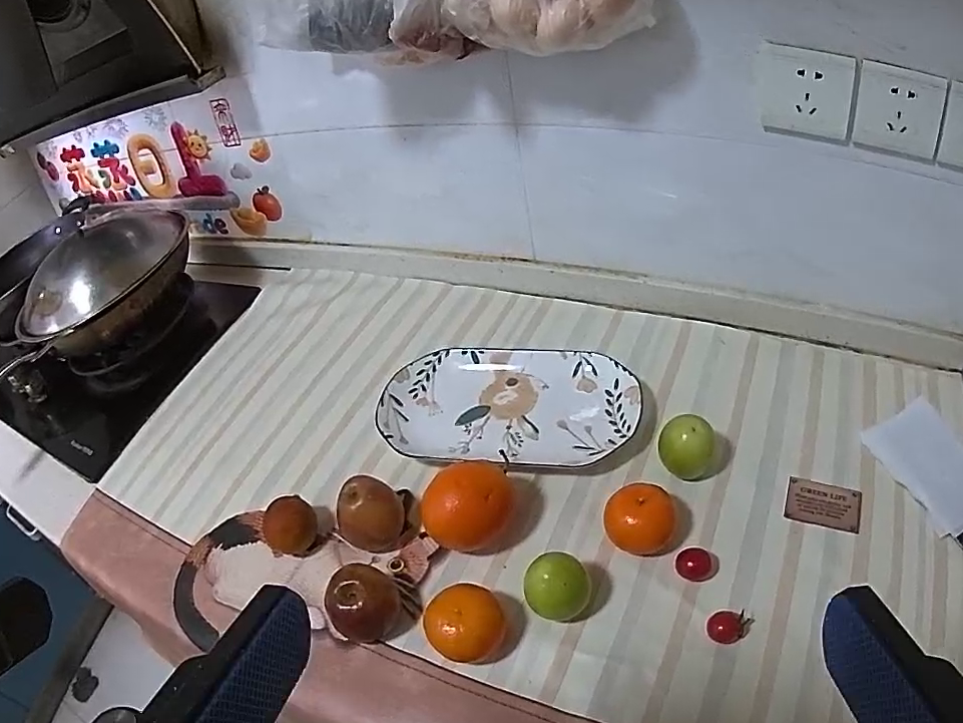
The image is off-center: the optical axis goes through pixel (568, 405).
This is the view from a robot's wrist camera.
[request] Roughly where is the small brown card relative to the camera, in metres? Use x right, y down, z forward for the axes and give x, y, z.
[reply] [0.240, 0.086, 0.545]
[request] Assuming the axes x right, y down, z forward, what is the location of the biggest in metres relative to the camera?
[reply] [-0.082, 0.077, 0.509]
